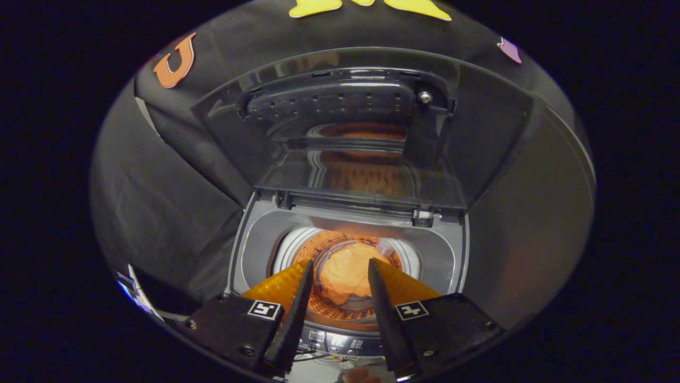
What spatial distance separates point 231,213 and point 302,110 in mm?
1082

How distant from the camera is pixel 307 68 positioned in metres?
0.093

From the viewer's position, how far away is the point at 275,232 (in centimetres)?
28.4

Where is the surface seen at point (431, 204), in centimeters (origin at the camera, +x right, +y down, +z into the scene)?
(11.5, 1.6, 20.8)

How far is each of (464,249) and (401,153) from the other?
175 millimetres

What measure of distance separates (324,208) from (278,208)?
79 millimetres

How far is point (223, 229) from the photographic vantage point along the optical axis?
35.90 inches

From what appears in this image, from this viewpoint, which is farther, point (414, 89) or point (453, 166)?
point (453, 166)

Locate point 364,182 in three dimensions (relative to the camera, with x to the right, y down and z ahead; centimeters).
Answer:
(2.3, -1.5, 20.2)

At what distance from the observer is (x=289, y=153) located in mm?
180

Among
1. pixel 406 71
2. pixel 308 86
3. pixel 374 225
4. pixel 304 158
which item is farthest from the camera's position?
pixel 374 225

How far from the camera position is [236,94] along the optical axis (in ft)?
0.368

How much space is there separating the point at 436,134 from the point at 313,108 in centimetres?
10.9

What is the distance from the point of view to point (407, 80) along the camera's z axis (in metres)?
0.090

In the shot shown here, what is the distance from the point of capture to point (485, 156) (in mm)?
126

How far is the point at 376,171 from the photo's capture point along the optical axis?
0.594 feet

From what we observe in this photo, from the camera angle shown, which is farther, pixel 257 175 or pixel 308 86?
pixel 257 175

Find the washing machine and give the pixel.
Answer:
(348,241)
